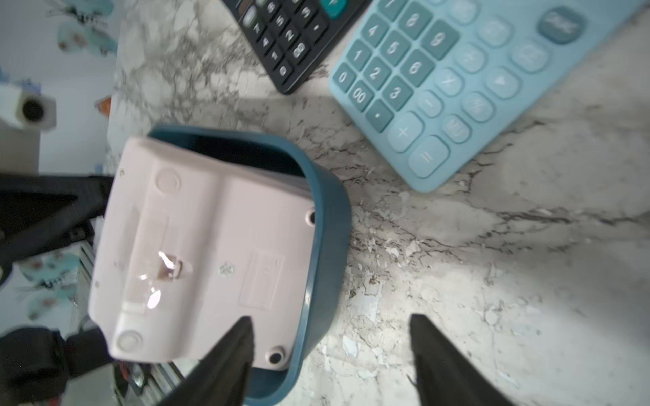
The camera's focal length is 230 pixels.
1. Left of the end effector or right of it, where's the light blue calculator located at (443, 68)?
Right
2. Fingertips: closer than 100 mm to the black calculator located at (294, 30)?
No
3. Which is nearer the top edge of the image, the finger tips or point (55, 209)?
Point (55, 209)
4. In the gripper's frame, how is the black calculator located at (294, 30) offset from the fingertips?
30 mm left, 124 mm up, 174 mm forward
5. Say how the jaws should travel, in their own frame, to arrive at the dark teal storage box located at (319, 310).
5 mm left, 33 mm down, 37 mm forward
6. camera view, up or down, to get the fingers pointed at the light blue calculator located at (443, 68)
Up
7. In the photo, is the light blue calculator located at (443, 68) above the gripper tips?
Yes
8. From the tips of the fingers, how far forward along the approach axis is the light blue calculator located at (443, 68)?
Approx. 89 mm
